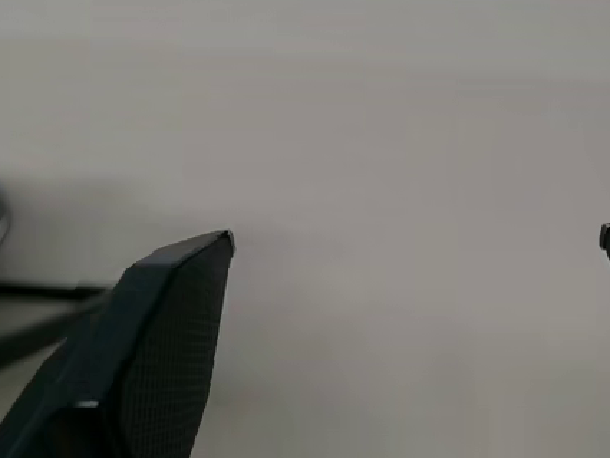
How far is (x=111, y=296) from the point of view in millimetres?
74

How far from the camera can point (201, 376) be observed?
3.53 inches

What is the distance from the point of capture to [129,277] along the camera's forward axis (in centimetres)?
7.8

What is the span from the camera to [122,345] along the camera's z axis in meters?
0.067

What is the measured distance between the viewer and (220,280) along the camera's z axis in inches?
3.97

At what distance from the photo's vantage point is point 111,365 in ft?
0.211
